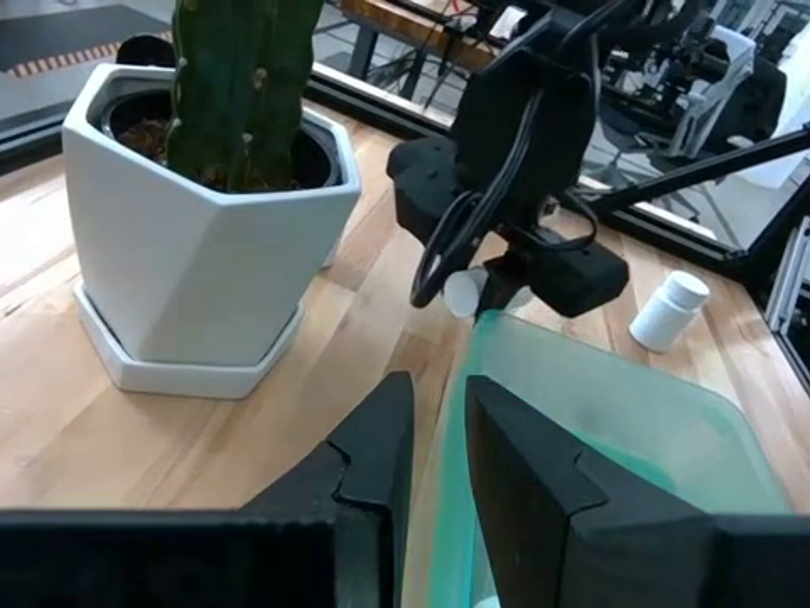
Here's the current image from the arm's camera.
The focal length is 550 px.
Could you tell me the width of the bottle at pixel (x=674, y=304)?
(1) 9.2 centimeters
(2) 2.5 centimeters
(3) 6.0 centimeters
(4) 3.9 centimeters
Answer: 4
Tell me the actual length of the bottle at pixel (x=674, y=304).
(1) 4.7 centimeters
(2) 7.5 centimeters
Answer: 2
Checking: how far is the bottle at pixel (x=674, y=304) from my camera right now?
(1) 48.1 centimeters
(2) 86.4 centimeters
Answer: 1
